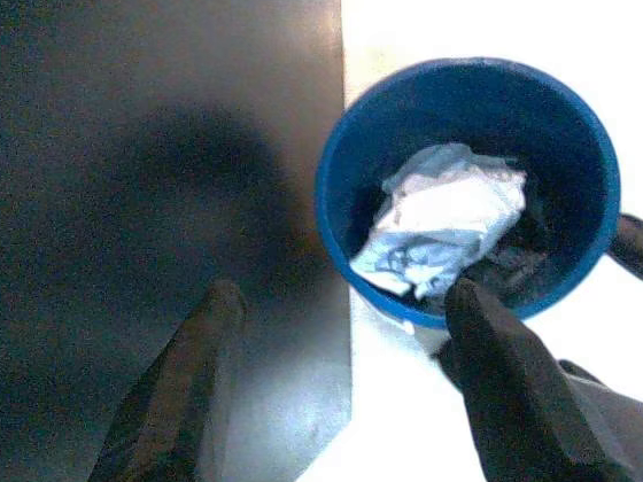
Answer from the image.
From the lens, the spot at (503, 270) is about 23.0 inches away.
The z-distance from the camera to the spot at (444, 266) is 19.0 inches.
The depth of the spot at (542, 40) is 27.3 inches.
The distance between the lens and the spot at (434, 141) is 23.2 inches.
